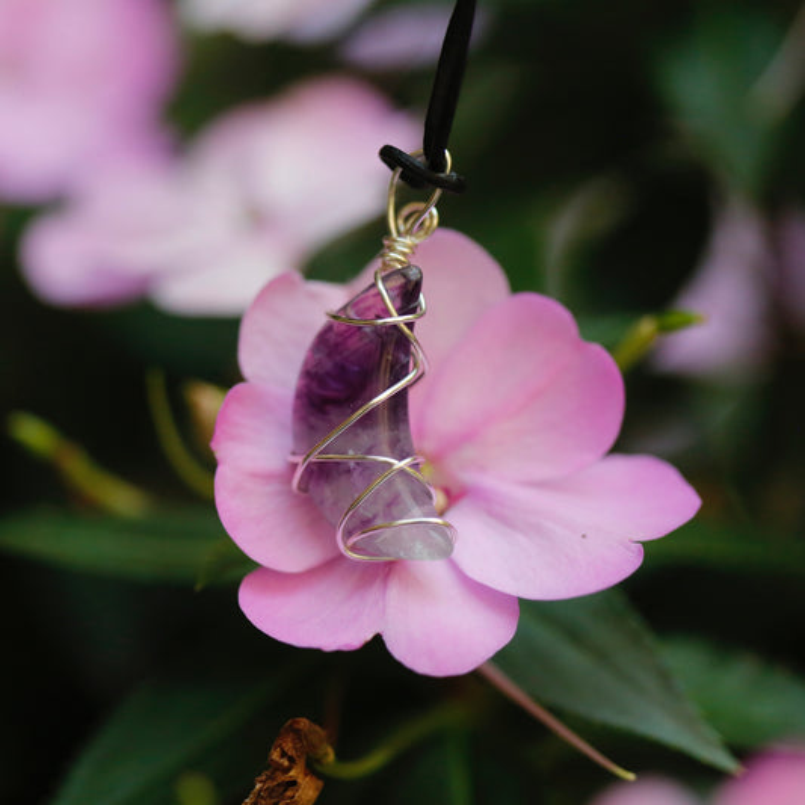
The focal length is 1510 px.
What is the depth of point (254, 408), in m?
0.174
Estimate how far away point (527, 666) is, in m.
0.184
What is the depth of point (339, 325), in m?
0.166
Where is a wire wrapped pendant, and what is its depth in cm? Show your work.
Pixel: (370, 411)
Edge pixels: (364, 559), (397, 172)
Apparent size = √((397 - 364)² + (559 - 172)²) = 388 px
Actual size ≈ 4.2 cm
Distance from the camera = focal length · actual size / apparent size = 1510 · 4.2 / 388 = 16.3 cm
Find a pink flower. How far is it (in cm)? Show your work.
Pixel: (476, 453)
Edge pixels: (218, 508), (671, 467)
Apparent size = √((671 - 218)² + (508 - 467)²) = 455 px
Actual size ≈ 5.2 cm
Distance from the camera = focal length · actual size / apparent size = 1510 · 5.2 / 455 = 17.3 cm
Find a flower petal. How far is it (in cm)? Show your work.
Pixel: (568, 527)
Edge pixels: (453, 558), (695, 494)
Apparent size = √((695 - 453)² + (558 - 494)²) = 250 px
Actual size ≈ 2.8 cm
Distance from the camera = focal length · actual size / apparent size = 1510 · 2.8 / 250 = 16.9 cm
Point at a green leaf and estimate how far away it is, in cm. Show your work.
Pixel: (606, 672)
Edge pixels: (521, 618), (736, 763)
Apparent size = √((736 - 521)² + (763 - 618)²) = 259 px
Actual size ≈ 3.2 cm
Distance from the camera = focal length · actual size / apparent size = 1510 · 3.2 / 259 = 18.7 cm
